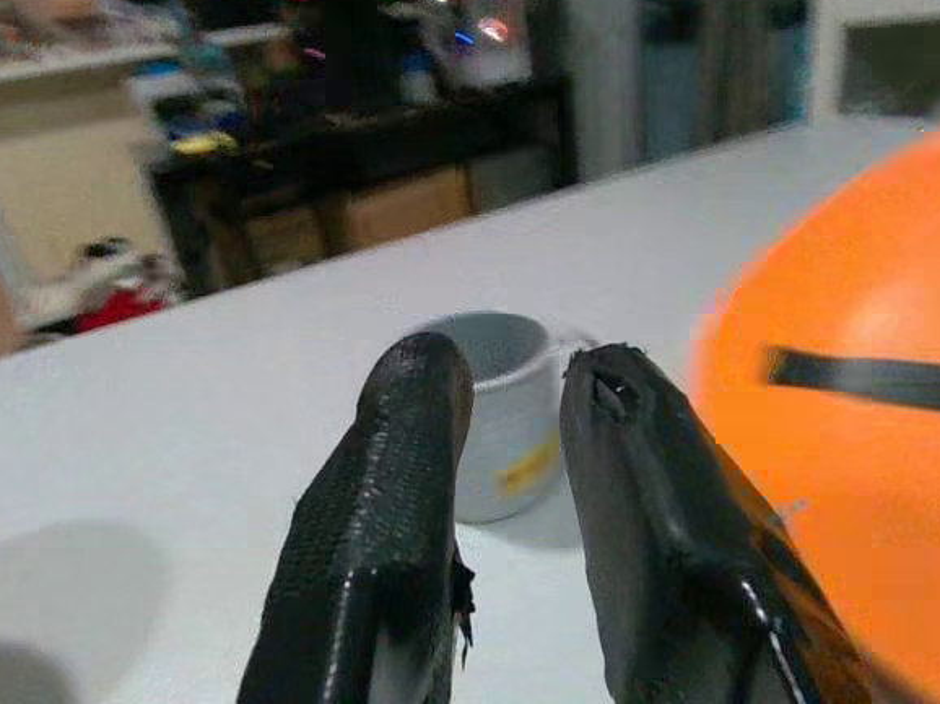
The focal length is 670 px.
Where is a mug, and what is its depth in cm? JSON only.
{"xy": [496, 404], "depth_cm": 29.5}
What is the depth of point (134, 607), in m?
0.32
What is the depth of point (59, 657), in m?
0.30
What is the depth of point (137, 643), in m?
0.30
